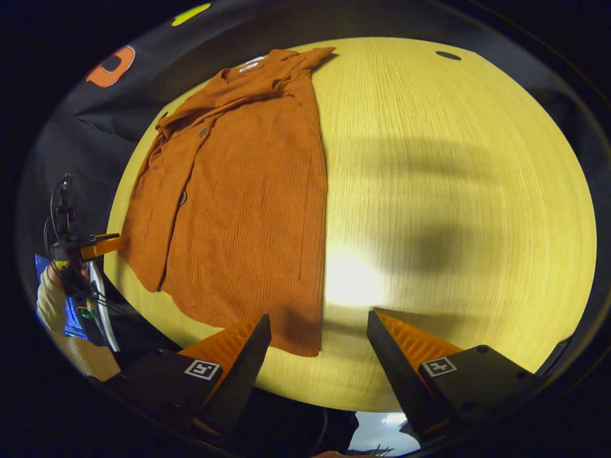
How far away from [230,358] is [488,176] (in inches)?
10.01

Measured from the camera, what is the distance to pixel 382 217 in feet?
0.540

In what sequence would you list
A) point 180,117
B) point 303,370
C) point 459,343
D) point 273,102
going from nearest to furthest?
1. point 459,343
2. point 303,370
3. point 273,102
4. point 180,117

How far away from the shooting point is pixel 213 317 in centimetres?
19.3

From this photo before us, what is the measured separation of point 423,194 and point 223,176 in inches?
8.88

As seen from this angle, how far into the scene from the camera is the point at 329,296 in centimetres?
16.7

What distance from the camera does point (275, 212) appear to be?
0.197 meters

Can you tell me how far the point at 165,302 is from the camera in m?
0.243

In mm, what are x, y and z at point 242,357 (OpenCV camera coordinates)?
(-34, 75, 83)

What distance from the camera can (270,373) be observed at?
0.170m

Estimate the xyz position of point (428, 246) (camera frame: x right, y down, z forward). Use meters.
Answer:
(0.099, 0.016, 0.144)

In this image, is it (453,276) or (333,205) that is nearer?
(453,276)

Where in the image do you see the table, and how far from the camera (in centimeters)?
(457, 190), 14.1 centimeters

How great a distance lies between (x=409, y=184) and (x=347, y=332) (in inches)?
6.22

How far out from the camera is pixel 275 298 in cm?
17.6

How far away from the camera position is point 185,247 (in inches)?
9.20

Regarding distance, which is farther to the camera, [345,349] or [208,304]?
[208,304]

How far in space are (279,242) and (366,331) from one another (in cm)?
11.8
